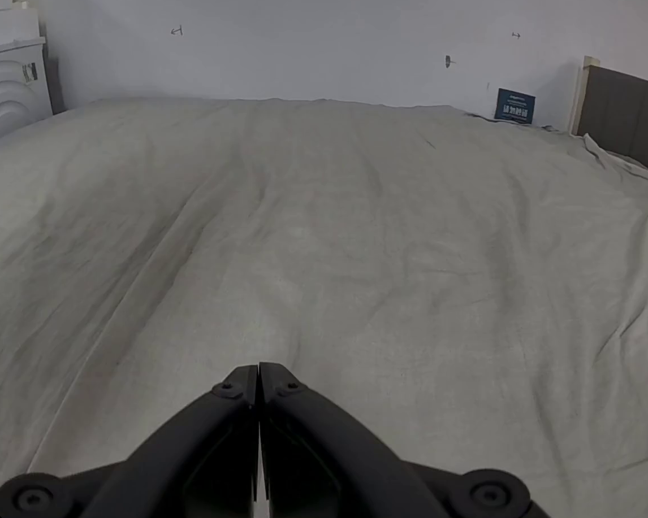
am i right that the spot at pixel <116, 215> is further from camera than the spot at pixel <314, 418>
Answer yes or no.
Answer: Yes
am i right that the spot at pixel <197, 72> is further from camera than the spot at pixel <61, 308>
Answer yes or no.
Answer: Yes
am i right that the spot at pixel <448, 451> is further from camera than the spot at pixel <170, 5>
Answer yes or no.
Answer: No
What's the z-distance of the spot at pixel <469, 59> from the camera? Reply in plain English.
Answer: Roughly 936 millimeters.
